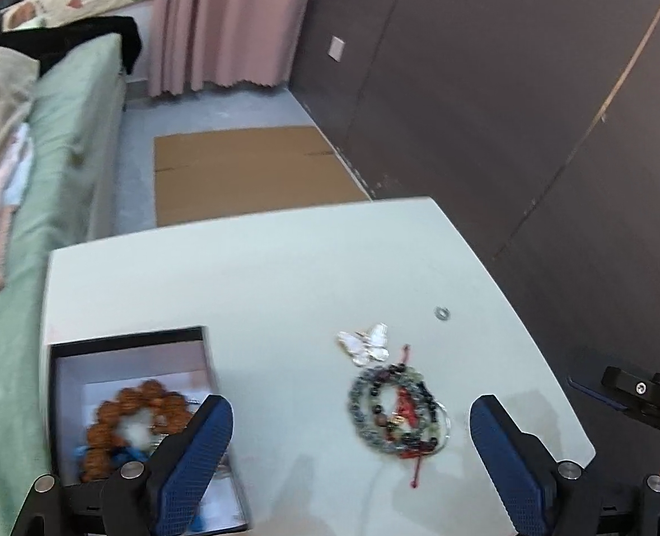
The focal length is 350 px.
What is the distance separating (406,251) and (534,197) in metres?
0.45

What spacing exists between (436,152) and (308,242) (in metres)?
0.67

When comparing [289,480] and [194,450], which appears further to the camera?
[289,480]

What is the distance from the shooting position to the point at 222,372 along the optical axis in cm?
23.1

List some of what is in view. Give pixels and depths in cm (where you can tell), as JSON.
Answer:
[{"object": "open box", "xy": [134, 357], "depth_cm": 18.4}, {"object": "brown bead bracelet", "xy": [131, 407]}, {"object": "white table", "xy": [290, 273], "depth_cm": 30.3}, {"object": "small ring", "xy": [441, 313]}]

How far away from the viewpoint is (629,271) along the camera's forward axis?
0.44m

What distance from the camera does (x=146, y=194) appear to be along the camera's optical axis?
3.151 ft

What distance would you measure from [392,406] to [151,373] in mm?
178

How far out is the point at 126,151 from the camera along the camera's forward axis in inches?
42.79

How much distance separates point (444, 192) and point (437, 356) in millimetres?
673

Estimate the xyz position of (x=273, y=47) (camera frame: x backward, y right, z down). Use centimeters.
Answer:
(-136.7, -27.6, -104.1)

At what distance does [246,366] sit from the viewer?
239 mm

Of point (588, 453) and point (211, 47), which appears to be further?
point (211, 47)

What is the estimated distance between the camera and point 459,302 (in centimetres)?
32.5

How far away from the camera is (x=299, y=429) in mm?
217

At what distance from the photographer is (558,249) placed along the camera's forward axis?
22.91 inches

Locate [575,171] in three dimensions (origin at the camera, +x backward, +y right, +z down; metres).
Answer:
(-0.519, 0.461, -0.200)

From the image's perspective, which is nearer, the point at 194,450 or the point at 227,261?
the point at 194,450
